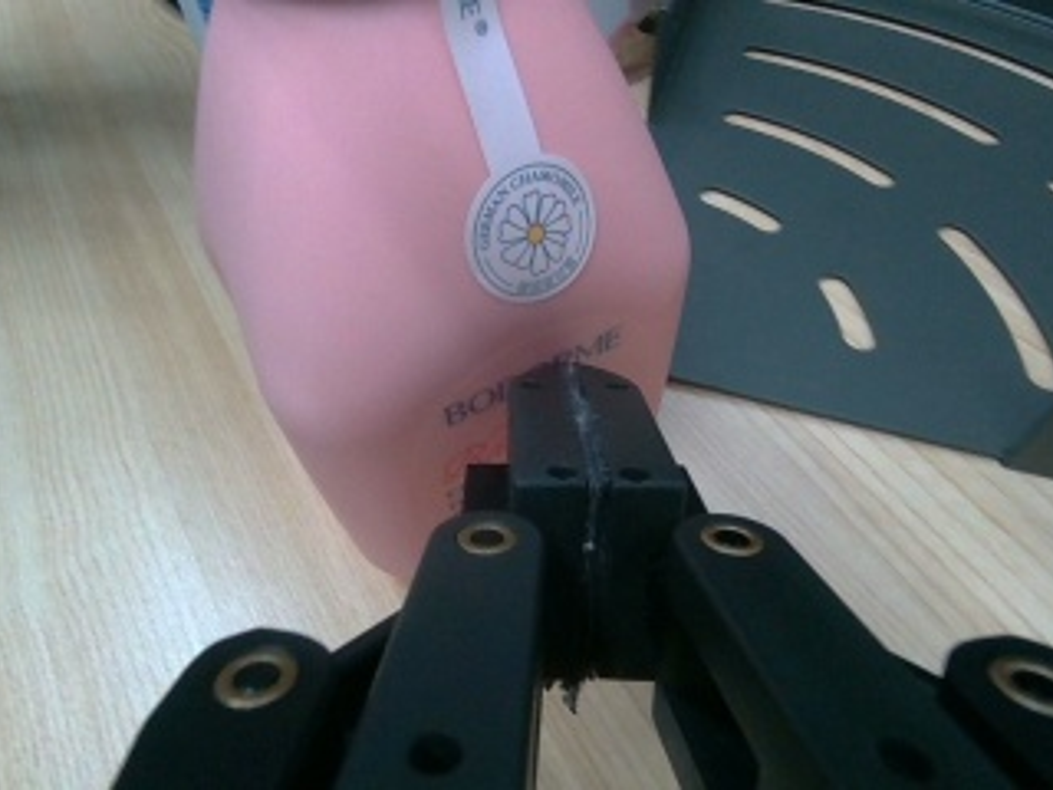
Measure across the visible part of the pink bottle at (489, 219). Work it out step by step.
True span ≈ 6.3 cm
Opposite edges: (240, 316), (658, 155)
Span in the image = √((658 - 240)² + (316 - 155)²) = 448 px
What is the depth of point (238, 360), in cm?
19.0
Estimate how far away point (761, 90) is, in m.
0.242
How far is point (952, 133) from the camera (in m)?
0.222
